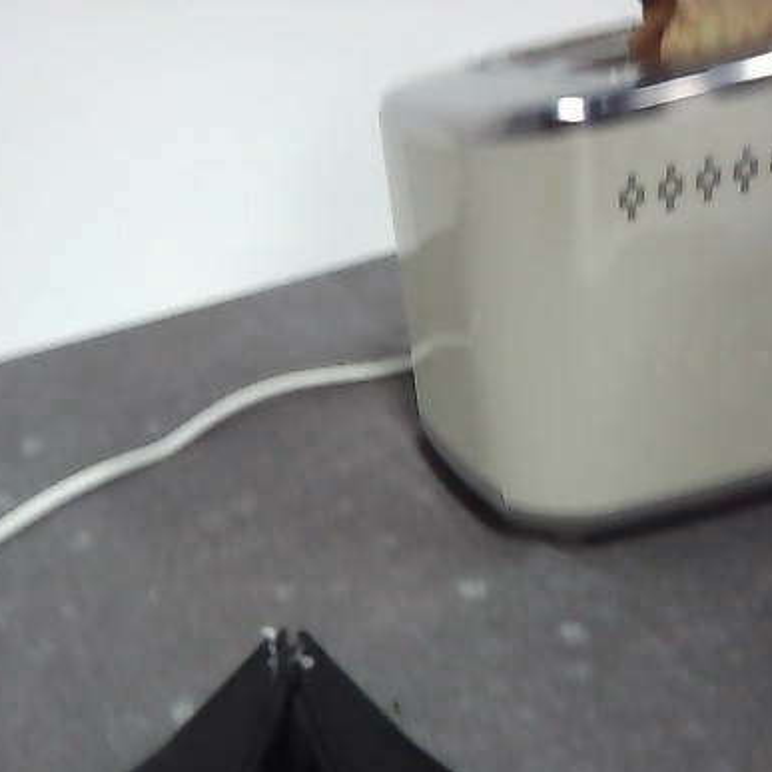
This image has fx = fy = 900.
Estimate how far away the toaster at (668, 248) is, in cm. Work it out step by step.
True size: about 16.5 cm
Edges: (646, 68), (701, 501)
Size in the image = sqrt((701 - 646)^2 + (501 - 68)^2) = 436 px
Depth = focal length * true size / size in the image = 900 * 16.5 / 436 = 34.1 cm
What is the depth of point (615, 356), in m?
0.327
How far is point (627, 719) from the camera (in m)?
0.298
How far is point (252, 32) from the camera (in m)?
0.708
